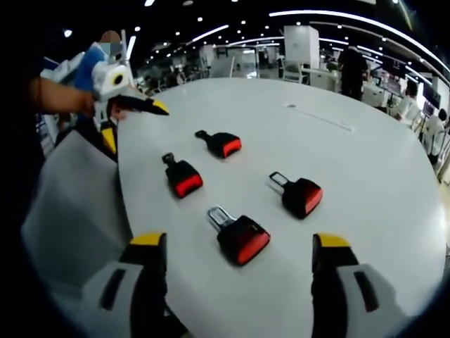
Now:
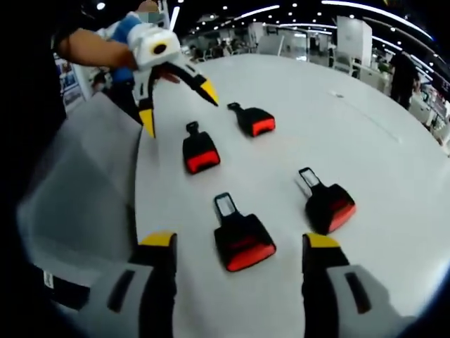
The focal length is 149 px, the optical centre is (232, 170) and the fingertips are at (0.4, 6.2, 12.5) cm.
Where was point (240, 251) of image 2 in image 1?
[244, 245]
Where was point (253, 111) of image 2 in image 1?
[220, 136]
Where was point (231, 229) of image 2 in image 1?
[230, 230]
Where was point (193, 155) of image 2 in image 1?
[178, 182]
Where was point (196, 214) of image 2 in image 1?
[195, 229]
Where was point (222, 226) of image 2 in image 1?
[221, 231]
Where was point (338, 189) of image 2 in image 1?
[304, 181]
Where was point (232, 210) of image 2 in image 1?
[225, 218]
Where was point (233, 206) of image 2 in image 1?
[225, 215]
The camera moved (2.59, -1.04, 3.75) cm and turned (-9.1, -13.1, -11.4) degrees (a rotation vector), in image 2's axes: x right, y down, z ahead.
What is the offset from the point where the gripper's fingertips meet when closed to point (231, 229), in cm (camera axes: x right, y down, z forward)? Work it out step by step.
Same point in image 1: (230, 230)
Lens distortion: small
Without the rotation = (230, 230) rotated by (9.1, 13.1, 11.4) degrees = (254, 206)
Disparity in x = 254 - 231 = 23 px
Pixels from centre = 254 - 232 = 22 px
Depth = (focal length * move right - pixels from centre * move ahead) / disparity = (149 * 2.59 - 22 * 3.75) / 23 = (385.91 - 82.5) / 23 = 303.41 / 23 = 13.2 cm
Right of the camera ≈ -0.1 cm
Down from the camera ≈ 5.5 cm
From the fingertips = (right, down, depth) - fingertips = (-0.1, 5.5, 13.2) - (0.4, 6.2, 12.5) = (-0.5, -0.7, 0.7) cm
Would the fingertips close on that exact spot? maybe
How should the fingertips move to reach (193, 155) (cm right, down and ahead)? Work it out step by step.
Same point in image 1: (178, 182)
Lens distortion: small
Without the rotation = (178, 182) rotated by (9.1, 13.1, 11.4) degrees = (215, 151)
Disparity in x = 215 - 193 = 22 px
Pixels from centre = 215 - 232 = -17 px
Depth = (focal length * move right - pixels from centre * move ahead) / disparity = (149 * 2.59 - (-17) * 3.75) / 22 = (385.91 - (-63.75)) / 22 = 449.66 / 22 = 20.4 cm
Right of the camera ≈ -5.6 cm
Down from the camera ≈ -2.1 cm
From the fingertips = (right, down, depth) - fingertips = (-5.6, -2.1, 20.4) - (0.4, 6.2, 12.5) = (-6.0, -8.3, 7.9) cm
Would the fingertips close on that exact spot? no
